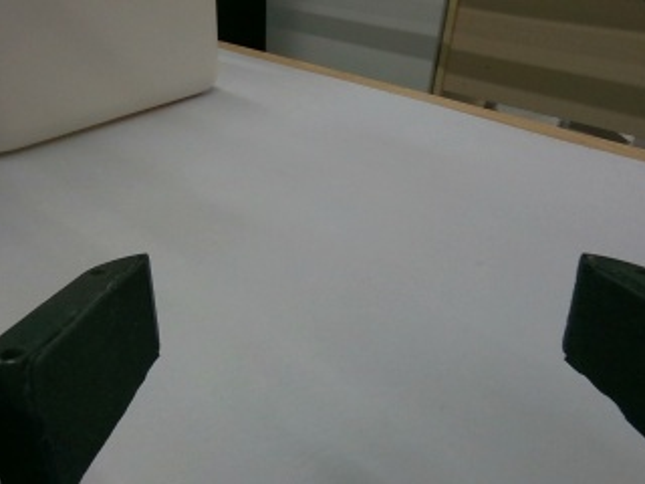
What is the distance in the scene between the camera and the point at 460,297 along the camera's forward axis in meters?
0.22

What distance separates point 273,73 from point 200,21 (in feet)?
0.44

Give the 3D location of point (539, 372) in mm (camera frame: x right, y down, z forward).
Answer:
(91, 55, 183)

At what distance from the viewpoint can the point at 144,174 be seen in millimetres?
304

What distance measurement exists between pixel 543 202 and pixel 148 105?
1.098 ft

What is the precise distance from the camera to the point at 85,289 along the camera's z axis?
0.253 ft

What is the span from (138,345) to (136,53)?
0.34 m

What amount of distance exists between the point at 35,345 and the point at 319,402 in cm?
12.2

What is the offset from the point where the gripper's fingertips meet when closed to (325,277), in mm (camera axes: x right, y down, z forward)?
(-7, 12, 113)

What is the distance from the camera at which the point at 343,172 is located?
0.32m

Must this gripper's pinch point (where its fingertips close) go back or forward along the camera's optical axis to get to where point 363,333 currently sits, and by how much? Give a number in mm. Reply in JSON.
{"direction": "forward", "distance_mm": 83}

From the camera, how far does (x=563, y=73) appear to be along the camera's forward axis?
127.0 centimetres

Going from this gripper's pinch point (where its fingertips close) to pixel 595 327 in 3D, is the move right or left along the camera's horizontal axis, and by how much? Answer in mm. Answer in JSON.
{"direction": "right", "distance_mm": 42}

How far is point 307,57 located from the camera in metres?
1.76

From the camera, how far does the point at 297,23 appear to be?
5.611 feet

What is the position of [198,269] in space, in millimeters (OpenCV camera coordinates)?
(-64, 14, 226)

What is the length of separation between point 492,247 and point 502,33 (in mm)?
1314

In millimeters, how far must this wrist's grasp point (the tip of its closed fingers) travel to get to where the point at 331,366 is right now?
82

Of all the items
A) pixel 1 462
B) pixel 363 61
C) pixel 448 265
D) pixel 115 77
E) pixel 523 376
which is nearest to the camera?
pixel 1 462

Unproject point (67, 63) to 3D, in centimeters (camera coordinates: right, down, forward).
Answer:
(-18.6, -13.0, 31.7)

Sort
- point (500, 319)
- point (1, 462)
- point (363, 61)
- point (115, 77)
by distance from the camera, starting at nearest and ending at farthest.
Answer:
point (1, 462) → point (500, 319) → point (115, 77) → point (363, 61)

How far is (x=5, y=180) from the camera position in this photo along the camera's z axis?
11.40 inches

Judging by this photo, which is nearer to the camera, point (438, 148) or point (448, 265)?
point (448, 265)

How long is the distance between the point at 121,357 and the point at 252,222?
18.6 cm

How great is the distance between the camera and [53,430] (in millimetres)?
62

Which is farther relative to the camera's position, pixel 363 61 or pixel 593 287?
pixel 363 61

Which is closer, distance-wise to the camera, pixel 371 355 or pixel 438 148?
pixel 371 355
